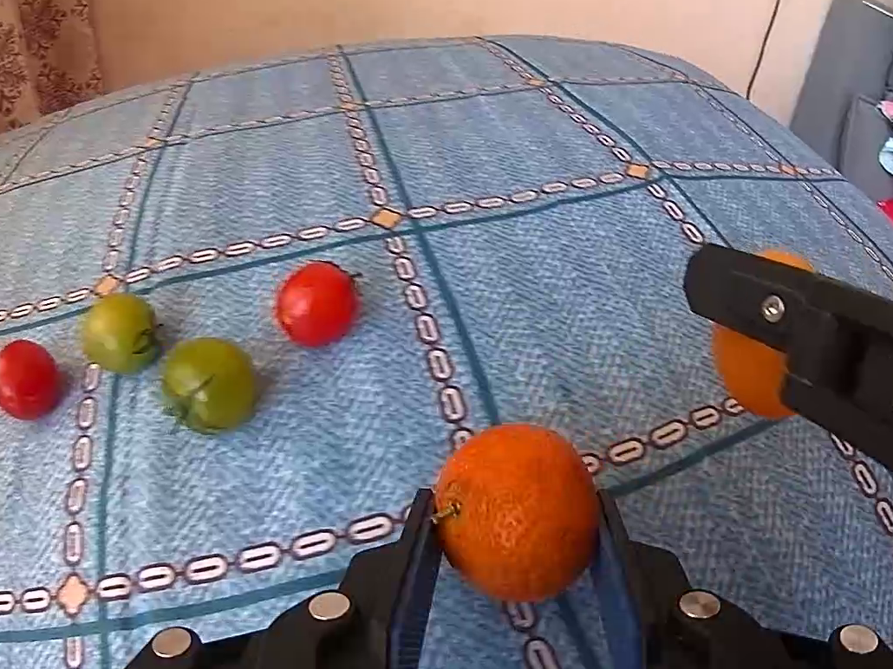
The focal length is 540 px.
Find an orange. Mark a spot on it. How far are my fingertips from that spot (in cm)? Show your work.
Where the fingertips would meet: at (508, 513), depth ≈ 13.1 cm
Orange: at (513, 495), depth ≈ 10.6 cm
Forward = object depth − fingertip depth = 10.6 − 13.1 = -2.5 cm
Right of the fingertips ≈ 0.1 cm
Down from the fingertips ≈ -1.0 cm
Total distance = √(forward² + right² + down²) = √((-2.5)² + 0.1² + (-1.0)²) = 2.7 cm
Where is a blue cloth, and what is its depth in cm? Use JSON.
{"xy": [518, 198], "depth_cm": 23.7}
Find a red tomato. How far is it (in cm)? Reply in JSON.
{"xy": [316, 303], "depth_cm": 15.9}
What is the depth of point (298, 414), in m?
0.15
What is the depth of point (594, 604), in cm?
13.0
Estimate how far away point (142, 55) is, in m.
0.70
